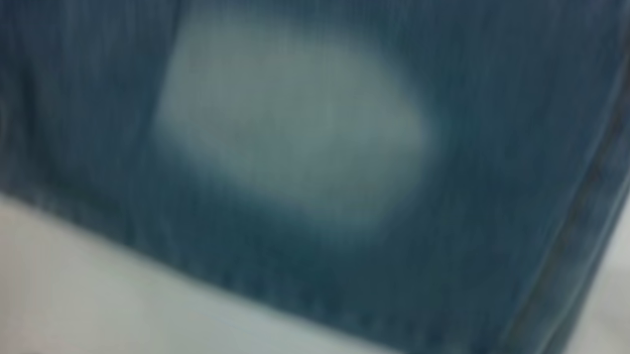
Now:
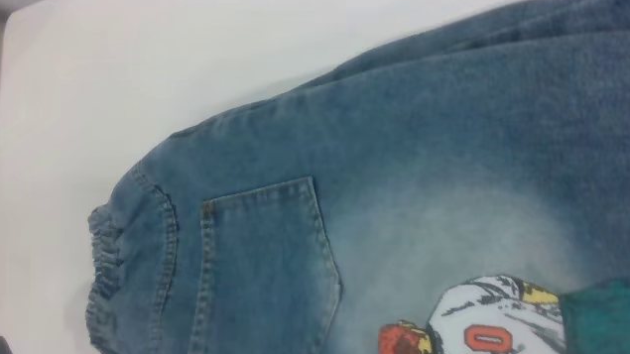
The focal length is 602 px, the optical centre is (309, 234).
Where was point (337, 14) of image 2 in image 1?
out of view
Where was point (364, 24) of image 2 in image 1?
out of view
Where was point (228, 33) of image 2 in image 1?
out of view
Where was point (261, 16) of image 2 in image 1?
out of view
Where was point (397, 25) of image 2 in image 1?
out of view
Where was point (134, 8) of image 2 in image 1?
out of view
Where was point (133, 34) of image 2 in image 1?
out of view
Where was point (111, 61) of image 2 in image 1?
out of view
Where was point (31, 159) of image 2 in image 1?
out of view
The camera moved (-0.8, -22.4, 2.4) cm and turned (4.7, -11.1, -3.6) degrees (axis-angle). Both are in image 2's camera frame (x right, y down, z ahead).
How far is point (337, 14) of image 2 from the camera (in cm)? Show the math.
Match in image 1: out of view, so can't triangulate
Depth ≈ 35.1 cm
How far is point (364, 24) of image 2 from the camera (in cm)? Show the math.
Match in image 1: out of view, so can't triangulate
Depth ≈ 33.5 cm
